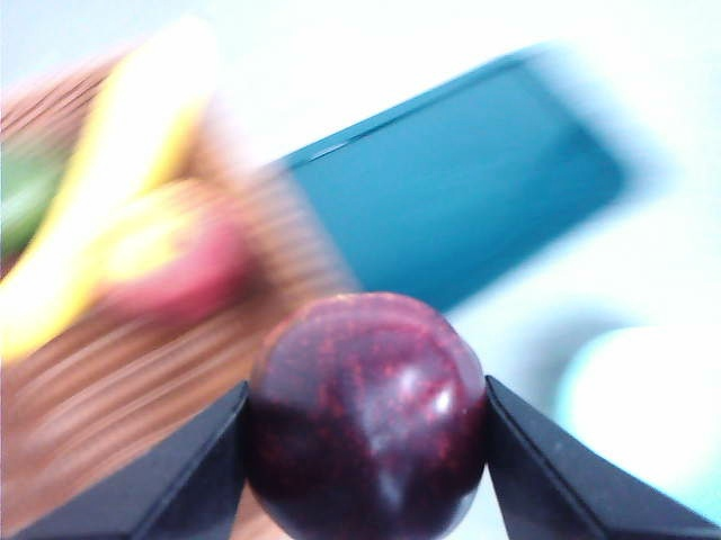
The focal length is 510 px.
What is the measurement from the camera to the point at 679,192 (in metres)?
0.399

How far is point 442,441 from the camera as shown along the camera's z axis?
0.096 m

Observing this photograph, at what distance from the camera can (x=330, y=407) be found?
0.094 meters

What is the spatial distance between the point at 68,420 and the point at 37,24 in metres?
0.309

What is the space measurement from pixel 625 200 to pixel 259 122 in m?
0.281

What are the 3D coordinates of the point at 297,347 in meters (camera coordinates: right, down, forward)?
(-0.015, 0.016, 0.105)

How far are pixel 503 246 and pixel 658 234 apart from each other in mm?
122

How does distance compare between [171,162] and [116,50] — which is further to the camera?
[116,50]

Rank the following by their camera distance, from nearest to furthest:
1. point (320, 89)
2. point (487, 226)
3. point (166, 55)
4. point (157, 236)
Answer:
point (157, 236), point (166, 55), point (487, 226), point (320, 89)

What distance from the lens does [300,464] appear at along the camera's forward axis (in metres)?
0.096

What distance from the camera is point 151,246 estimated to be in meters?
0.257

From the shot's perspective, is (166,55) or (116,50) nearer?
(166,55)

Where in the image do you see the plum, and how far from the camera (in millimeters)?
[368,415], 93 millimeters

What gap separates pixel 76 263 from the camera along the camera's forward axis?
27.0 centimetres

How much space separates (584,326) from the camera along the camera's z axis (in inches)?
13.69

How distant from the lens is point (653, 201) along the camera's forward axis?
392 millimetres

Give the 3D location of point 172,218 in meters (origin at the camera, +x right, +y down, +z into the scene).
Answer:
(-0.099, -0.026, 0.260)

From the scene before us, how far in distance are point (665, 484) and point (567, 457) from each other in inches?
11.43
